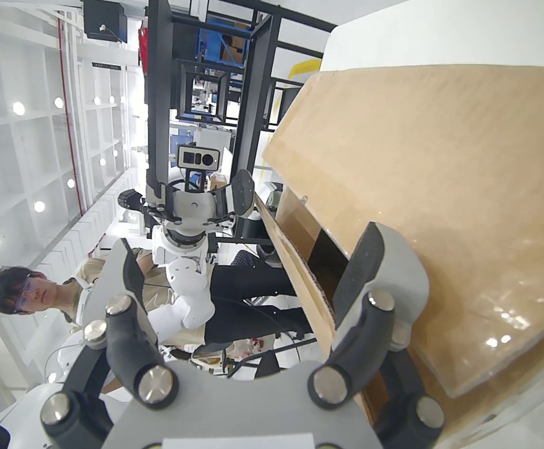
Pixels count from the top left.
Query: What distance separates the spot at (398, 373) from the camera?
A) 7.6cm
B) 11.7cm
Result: A) 7.6cm
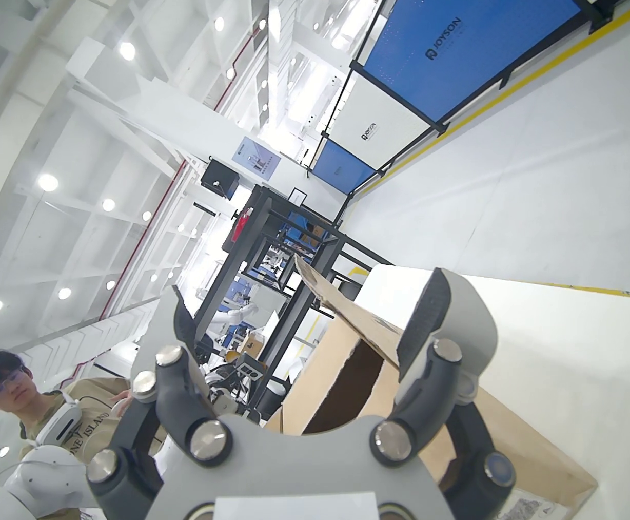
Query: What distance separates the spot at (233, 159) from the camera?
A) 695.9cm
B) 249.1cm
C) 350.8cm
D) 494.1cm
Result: C) 350.8cm
